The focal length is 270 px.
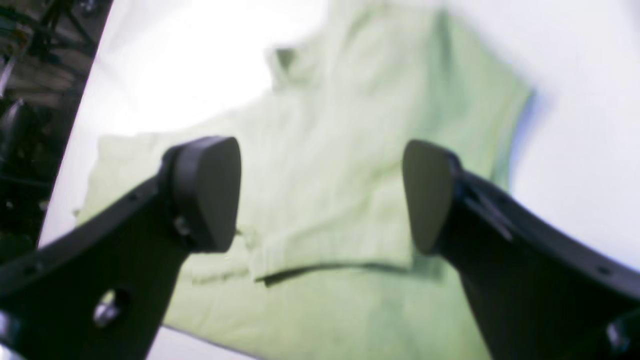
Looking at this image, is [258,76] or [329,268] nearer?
[329,268]

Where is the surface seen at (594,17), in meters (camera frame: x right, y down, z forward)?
(0.183, -0.109, 0.179)

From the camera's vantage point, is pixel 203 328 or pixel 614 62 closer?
pixel 614 62

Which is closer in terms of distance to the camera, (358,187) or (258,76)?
(358,187)

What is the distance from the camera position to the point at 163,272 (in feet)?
0.231

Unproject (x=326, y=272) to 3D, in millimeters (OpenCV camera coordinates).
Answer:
(5, 76, 225)

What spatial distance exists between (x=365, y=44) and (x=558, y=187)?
192 mm

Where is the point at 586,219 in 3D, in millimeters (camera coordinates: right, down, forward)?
(157, 23, 159)

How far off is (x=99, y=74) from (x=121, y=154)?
0.263 meters

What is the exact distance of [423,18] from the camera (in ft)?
0.778

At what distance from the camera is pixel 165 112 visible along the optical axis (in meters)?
0.403

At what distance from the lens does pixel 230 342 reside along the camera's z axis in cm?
25.0

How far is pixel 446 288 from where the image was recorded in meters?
0.184

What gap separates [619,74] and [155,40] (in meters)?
0.599

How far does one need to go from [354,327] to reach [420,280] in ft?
0.199

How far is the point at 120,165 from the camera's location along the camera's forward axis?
0.425 meters

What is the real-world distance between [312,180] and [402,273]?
0.356 feet

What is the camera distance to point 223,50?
37.4 cm

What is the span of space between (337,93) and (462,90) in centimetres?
10.7

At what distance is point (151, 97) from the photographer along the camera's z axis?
0.434 metres

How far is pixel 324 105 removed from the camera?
265 mm
